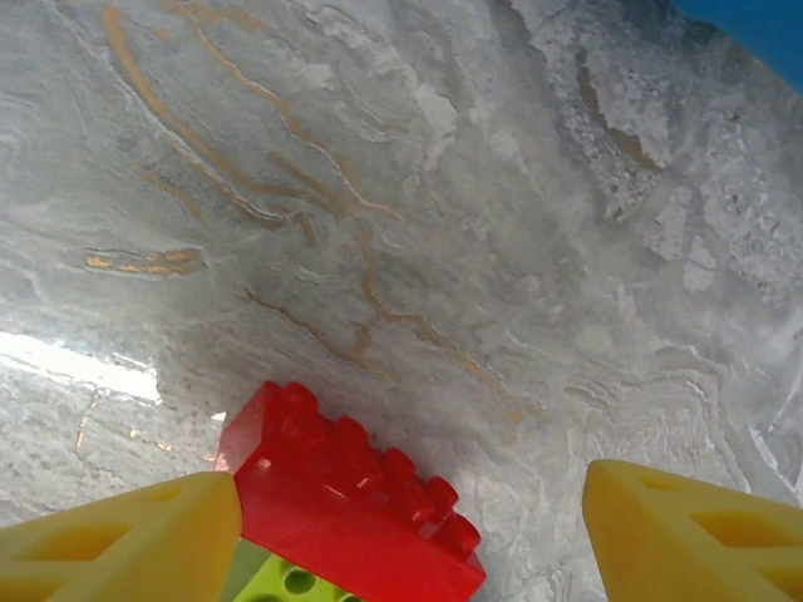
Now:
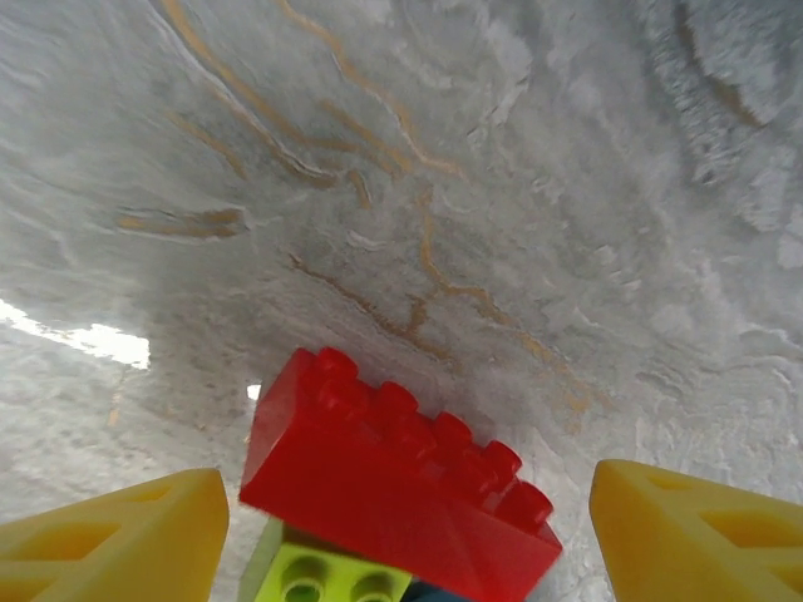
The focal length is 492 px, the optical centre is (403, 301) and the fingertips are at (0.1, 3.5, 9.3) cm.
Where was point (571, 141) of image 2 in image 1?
[494, 184]
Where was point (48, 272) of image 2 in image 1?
[20, 308]
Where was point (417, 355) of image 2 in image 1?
[363, 376]
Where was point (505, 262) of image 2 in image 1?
[440, 291]
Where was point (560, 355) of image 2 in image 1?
[494, 373]
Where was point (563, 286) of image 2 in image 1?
[494, 311]
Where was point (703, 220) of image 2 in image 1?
[615, 251]
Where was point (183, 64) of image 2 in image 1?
[146, 123]
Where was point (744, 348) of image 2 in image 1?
[660, 362]
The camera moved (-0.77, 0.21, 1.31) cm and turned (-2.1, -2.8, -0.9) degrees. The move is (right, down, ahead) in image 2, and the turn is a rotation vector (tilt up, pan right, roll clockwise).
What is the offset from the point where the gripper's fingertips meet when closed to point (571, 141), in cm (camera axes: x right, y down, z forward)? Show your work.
Match in image 1: (494, 184)
Lens distortion: small
Corrected for the turn = (494, 184) rotated by (2.1, 2.8, 0.9) degrees = (522, 165)
Disparity in x = 522 − 571 = -49 px
Pixels from centre = 522 − 403 = 119 px
Depth = (focal length × move right − pixels from centre × move ahead) ÷ disparity = (492 × (-0.77) − 119 × 1.31) ÷ (-49) = (-378.84 − 155.89) ÷ (-49) = -534.73 ÷ (-49) = 10.9 cm
Right of the camera = (x − centre x) × depth ÷ focal length = (571 − 403) × 10.9 ÷ 492 = 3.7 cm
Down from the camera = (y − centre y) × depth ÷ focal length = (141 − 301) × 10.9 ÷ 492 = -3.5 cm
From the fingertips = (right, down, depth) − fingertips = (3.7, -3.5, 10.9) − (0.1, 3.5, 9.3) = (3.6, -7.0, 1.6) cm
Between the fingers? no
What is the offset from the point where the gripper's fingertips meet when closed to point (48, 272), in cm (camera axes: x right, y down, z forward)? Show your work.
Match in image 1: (20, 308)
Lens distortion: small, but the parallax is too slight for a reliable depth
Estimated depth ≈ 9.5 cm
Right of the camera = (x − centre x) × depth ÷ focal length = (48 − 403) × 9.5 ÷ 492 = -6.9 cm
Down from the camera = (y − centre y) × depth ÷ focal length = (272 − 301) × 9.5 ÷ 492 = -0.6 cm
From the fingertips = (right, down, depth) − fingertips = (-6.9, -0.6, 9.5) − (0.1, 3.5, 9.3) = (-7.0, -4.1, 0.2) cm
Between the fingers? no
